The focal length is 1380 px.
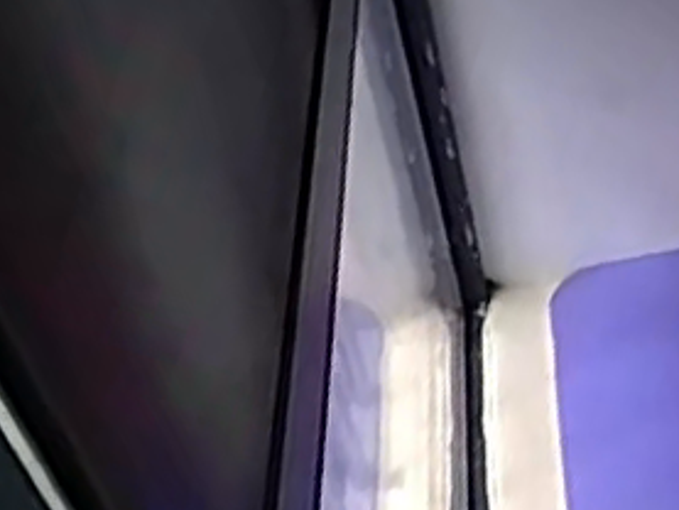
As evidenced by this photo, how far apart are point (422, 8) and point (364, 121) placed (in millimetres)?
125

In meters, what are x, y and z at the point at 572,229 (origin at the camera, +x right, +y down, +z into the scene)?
(0.264, -0.030, 1.556)

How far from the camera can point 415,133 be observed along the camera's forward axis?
1.370 metres

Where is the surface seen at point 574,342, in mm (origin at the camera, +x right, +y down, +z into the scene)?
(250, 92, 1454)

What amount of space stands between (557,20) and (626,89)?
0.148 metres

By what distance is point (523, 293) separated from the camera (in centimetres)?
152.6

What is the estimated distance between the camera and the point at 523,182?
1484 mm

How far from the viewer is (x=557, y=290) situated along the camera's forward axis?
4.934ft

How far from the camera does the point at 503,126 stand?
1422mm

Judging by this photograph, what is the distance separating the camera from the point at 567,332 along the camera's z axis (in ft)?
4.810

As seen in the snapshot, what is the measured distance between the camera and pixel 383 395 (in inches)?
58.80

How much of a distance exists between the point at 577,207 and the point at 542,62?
21.9cm

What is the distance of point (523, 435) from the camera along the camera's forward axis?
1402 mm

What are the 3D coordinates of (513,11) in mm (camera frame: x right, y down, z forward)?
(166, -232, 1324)

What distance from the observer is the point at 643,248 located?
1599 mm

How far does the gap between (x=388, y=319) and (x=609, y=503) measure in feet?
1.122

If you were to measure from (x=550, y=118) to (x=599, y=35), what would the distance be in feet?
0.341

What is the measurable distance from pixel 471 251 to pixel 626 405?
23.9cm
